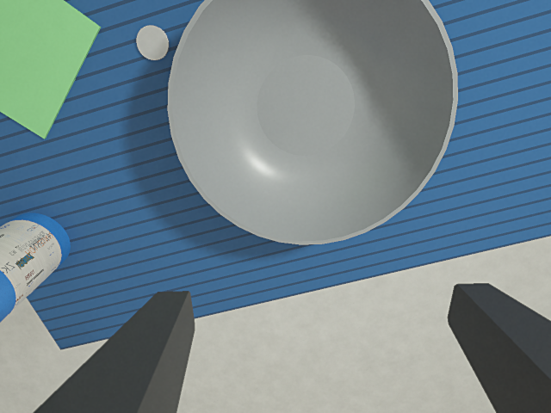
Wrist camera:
Between the tile @ (40, 58) and the coin @ (152, 42), how far is it, in mm?
It comes to 83 mm.
Distance of the bowl @ (312, 111) from camera < 200 mm? Write 1 for yes and 0 for no.
0
please estimate depth for the spot at (208, 389)
Use mm.
It's about 1522 mm away.
Taking depth into account, what's the distance between the bowl @ (312, 111) and the spot at (26, 212), in mm?
Straight line: 256 mm.
what depth is the coin @ (152, 42) at
Use mm.
It's 258 mm away.
is the tile @ (40, 58) nearer to camera compared to the spot at (26, 212)
Write 1 for yes and 0 for no.
1
